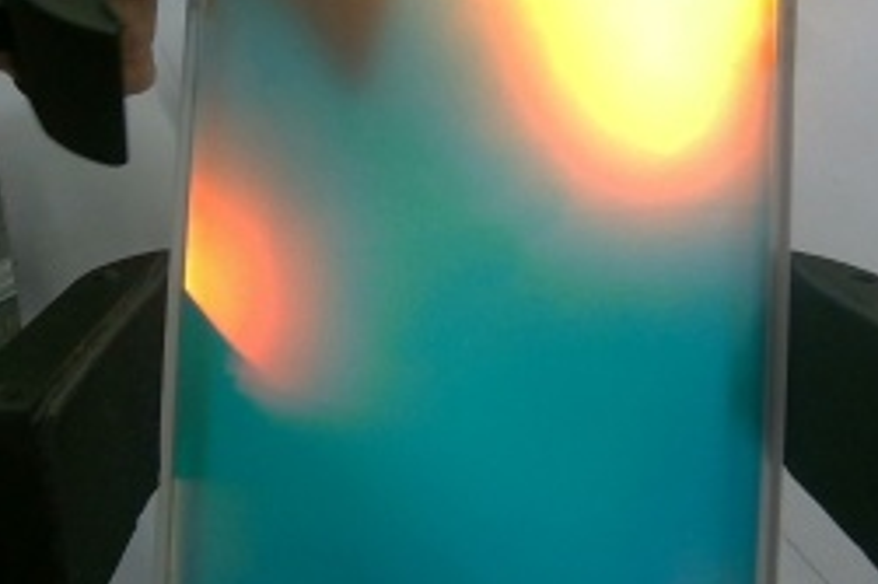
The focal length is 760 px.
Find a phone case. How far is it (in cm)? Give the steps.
Position in the image: (473, 463)
Edges: (177, 255), (785, 262)
Size in pixels = √((785 − 177)² + (262 − 255)²) = 608 px
Actual size ≈ 6.4 cm
Depth = focal length × actual size / size in pixels = 760 × 6.4 / 608 = 8.0 cm
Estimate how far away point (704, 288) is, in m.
0.08
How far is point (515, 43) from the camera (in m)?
0.08
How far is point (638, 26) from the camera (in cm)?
8.1
